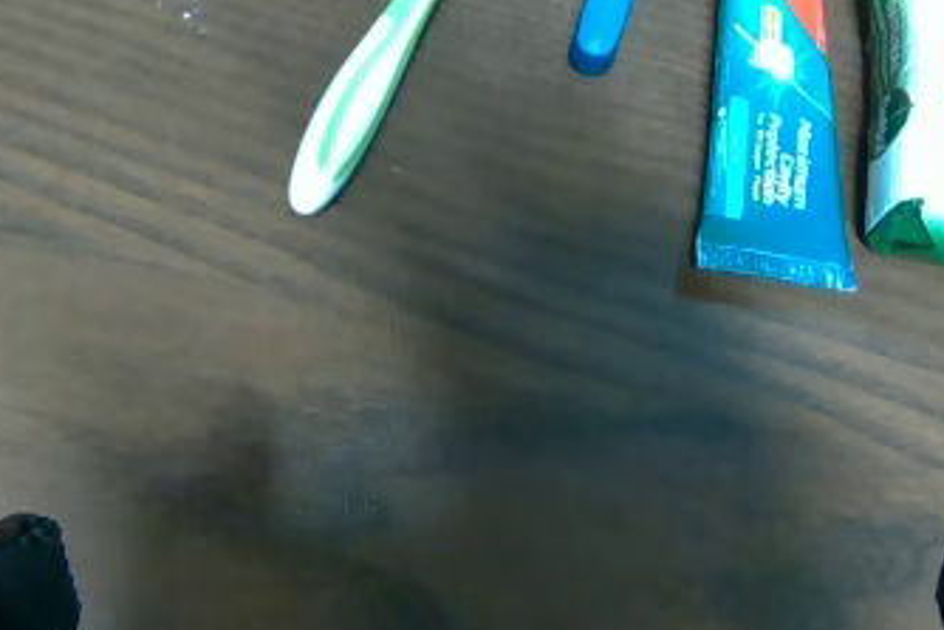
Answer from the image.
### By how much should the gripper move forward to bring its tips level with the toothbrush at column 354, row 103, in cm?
11.3 centimeters

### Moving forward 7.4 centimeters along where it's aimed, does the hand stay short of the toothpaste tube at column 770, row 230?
Yes

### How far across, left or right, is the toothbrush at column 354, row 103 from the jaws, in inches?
Left: 1.0 inches

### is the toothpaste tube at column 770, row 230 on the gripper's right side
Yes

